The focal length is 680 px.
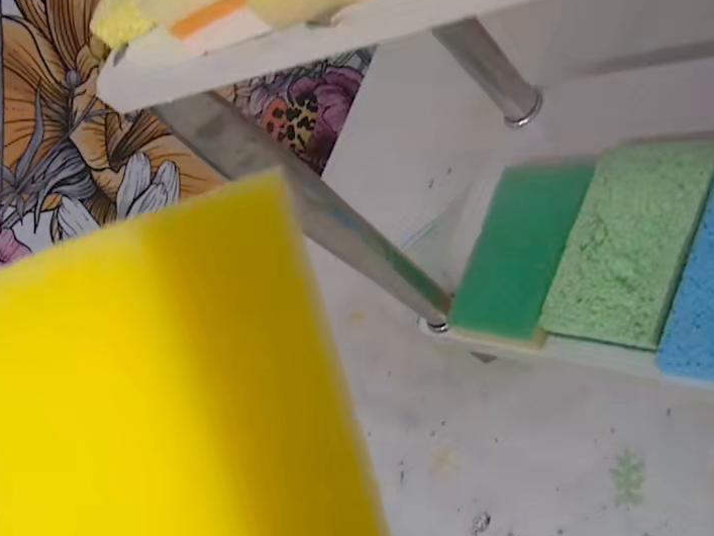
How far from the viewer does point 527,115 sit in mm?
548

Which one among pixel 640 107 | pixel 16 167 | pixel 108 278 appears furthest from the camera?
pixel 16 167

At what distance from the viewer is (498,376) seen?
21.14 inches

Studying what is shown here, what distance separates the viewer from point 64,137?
0.671 metres

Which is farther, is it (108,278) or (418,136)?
(418,136)

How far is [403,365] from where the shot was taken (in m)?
0.606

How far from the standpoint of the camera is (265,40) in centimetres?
23.7

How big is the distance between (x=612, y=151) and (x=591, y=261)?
0.236 feet

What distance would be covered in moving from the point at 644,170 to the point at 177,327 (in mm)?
417

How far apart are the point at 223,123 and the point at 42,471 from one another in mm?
303

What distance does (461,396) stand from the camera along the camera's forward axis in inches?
21.69

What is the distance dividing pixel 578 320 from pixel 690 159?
0.339ft

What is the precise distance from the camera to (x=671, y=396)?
1.471 ft

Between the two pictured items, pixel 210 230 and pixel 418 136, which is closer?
pixel 210 230

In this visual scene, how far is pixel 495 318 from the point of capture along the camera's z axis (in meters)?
0.458

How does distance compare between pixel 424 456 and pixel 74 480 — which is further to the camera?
pixel 424 456

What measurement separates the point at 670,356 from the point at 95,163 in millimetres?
557

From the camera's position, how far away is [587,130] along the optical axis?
1.655 feet

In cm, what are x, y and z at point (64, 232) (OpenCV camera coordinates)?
(-30.2, -3.2, 67.6)

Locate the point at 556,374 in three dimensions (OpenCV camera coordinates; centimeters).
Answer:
(14.2, 7.6, 50.7)

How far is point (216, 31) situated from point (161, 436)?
0.708 ft

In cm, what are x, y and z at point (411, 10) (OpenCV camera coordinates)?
(1.3, -6.2, 19.3)

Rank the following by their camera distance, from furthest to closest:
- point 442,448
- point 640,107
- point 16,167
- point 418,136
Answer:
point 418,136 > point 16,167 > point 442,448 > point 640,107
